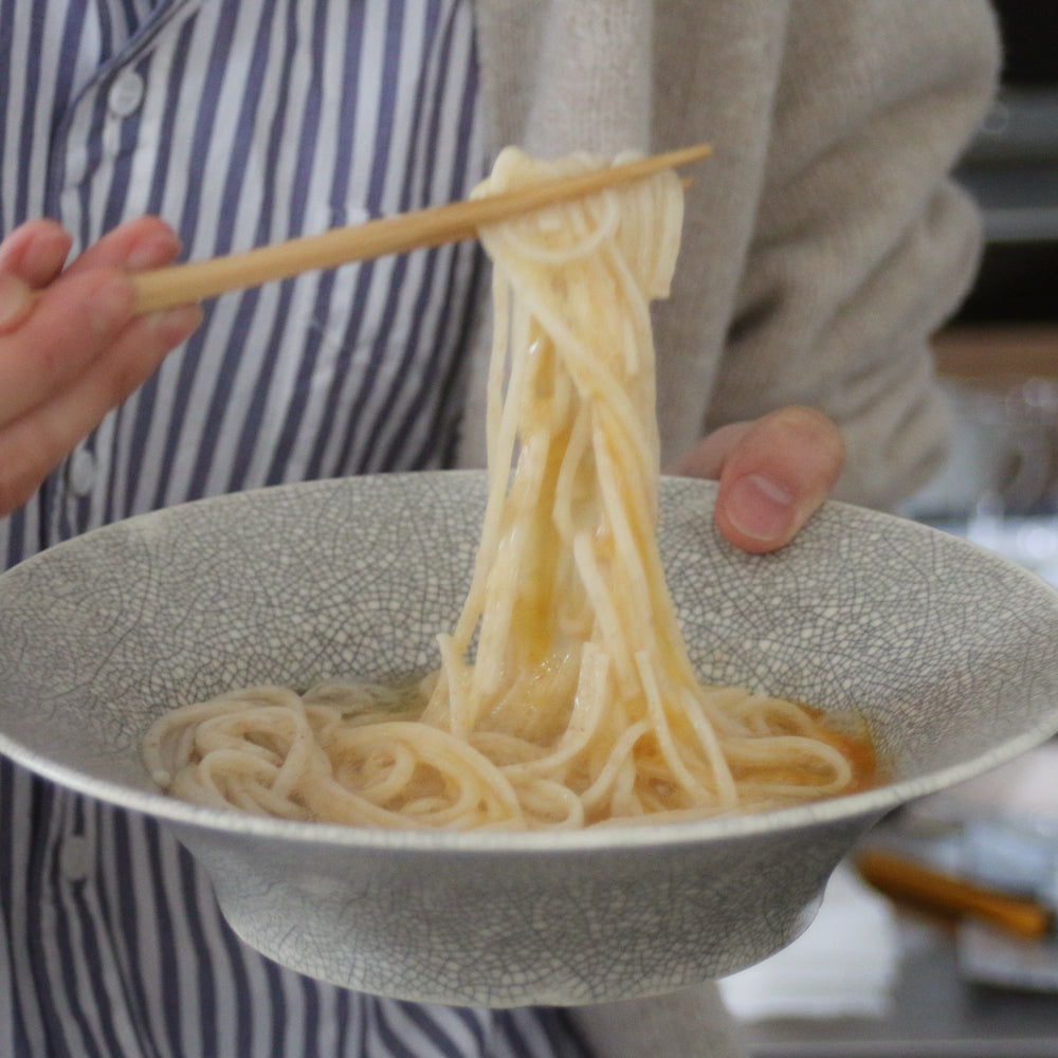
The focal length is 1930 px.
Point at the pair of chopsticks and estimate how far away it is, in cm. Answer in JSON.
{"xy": [382, 237], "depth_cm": 50.7}
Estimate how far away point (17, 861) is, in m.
0.639
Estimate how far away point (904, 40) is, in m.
0.705
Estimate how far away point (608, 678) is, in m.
0.548
